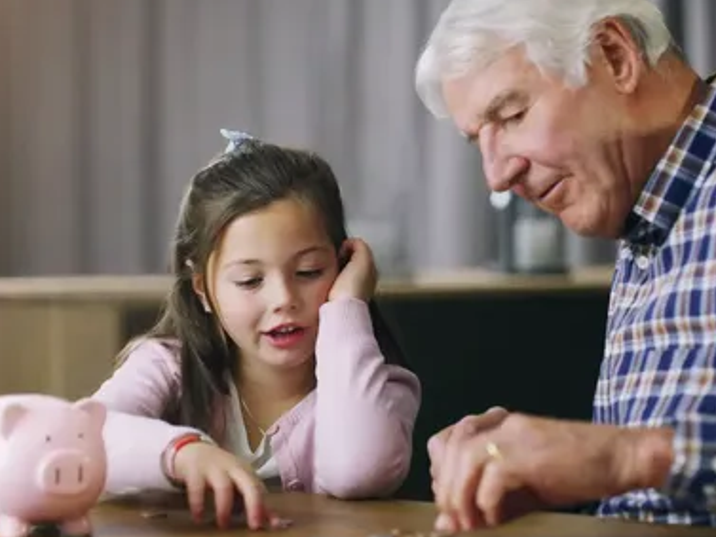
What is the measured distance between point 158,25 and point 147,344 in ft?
5.38

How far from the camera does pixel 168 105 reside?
10.7 feet

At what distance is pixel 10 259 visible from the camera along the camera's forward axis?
3.25m

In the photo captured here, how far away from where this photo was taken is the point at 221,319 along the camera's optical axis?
175 centimetres

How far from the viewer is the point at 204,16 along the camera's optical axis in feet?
10.7

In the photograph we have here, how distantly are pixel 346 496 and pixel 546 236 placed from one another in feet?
4.18

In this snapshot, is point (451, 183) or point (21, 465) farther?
point (451, 183)

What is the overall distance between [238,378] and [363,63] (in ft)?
4.72

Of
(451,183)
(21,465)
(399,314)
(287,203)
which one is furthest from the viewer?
(451,183)

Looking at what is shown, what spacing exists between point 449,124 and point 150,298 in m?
0.93

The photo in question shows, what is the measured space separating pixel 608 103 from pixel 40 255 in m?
2.10

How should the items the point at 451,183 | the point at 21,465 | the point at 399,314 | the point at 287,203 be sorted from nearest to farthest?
the point at 21,465
the point at 287,203
the point at 399,314
the point at 451,183

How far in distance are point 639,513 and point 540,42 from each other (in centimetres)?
45

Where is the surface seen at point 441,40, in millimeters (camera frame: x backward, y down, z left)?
(-1406, -215, -79)

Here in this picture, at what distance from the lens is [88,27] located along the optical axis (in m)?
3.28

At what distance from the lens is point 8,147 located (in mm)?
3256

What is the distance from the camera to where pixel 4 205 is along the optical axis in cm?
326

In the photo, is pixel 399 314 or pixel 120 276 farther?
pixel 120 276

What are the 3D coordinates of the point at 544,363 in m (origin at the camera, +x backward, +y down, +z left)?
(-2.61, 0.17, -0.33)

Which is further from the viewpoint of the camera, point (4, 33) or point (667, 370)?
point (4, 33)

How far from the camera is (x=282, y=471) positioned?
168 centimetres

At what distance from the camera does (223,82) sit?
3.25 m

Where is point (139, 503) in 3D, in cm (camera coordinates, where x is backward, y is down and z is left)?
(-141, 22, 20)
